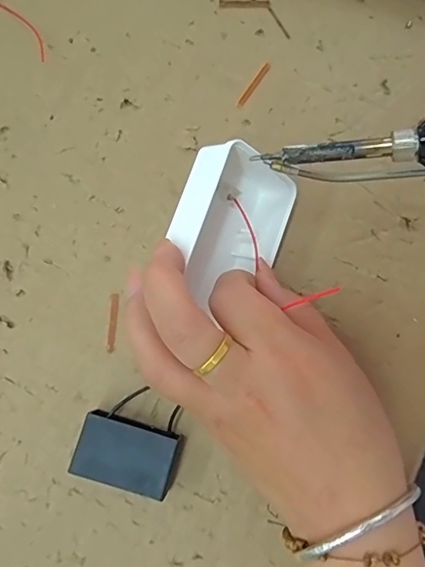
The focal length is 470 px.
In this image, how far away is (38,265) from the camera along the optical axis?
0.265 metres

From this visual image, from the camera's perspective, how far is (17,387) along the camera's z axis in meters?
0.256

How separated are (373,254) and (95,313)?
155mm

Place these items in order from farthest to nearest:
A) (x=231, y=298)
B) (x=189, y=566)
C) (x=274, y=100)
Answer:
(x=274, y=100)
(x=189, y=566)
(x=231, y=298)

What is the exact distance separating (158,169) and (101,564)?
206mm

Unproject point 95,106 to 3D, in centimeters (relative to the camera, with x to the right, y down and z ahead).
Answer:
(-6.9, -10.6, 27.4)

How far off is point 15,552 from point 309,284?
19.9 cm

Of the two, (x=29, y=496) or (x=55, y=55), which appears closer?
(x=29, y=496)

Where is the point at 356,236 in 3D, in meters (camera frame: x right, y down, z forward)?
(0.080, -0.026, 0.254)

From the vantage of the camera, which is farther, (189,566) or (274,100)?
(274,100)

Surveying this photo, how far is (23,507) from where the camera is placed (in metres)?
0.248

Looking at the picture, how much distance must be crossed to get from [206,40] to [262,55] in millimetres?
36

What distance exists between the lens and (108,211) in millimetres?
266

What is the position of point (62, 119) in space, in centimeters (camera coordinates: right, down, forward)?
(-8.9, -9.8, 27.5)

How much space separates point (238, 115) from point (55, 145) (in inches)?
4.26

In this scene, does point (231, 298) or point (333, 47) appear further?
point (333, 47)

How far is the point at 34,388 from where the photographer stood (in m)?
0.256

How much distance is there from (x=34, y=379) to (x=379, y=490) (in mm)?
177

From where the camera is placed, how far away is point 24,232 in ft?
0.878

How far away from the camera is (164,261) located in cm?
19.3

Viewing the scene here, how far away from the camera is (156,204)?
0.869 feet

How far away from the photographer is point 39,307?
0.260 meters

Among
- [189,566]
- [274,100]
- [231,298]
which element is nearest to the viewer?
[231,298]
